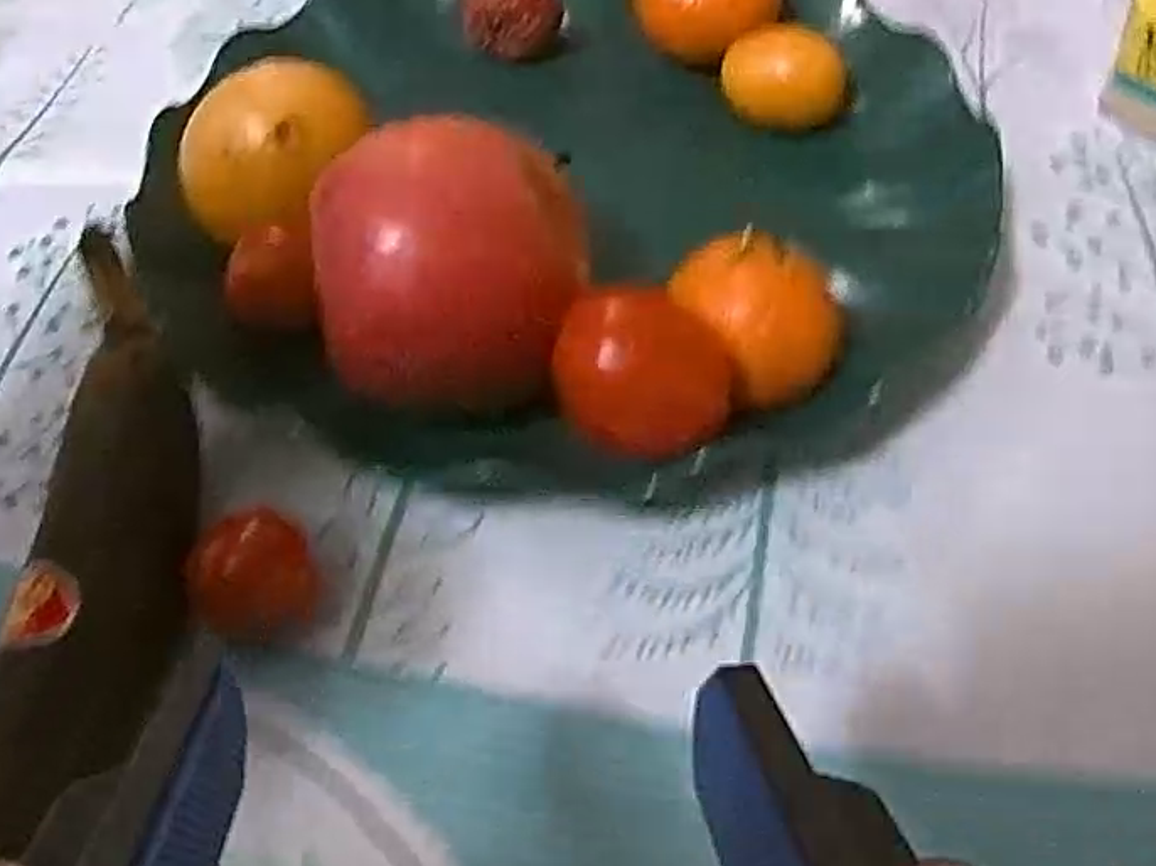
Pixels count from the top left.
the tomato at x=646, y=379 real width - 3.5 cm
width (the large apple at x=449, y=236) - 5.5 cm
the dark green wavy plate at x=899, y=189 depth from viewpoint - 25.8 cm
the tomato at x=646, y=379-the yellow round fruit at x=262, y=137 closer to camera - The tomato
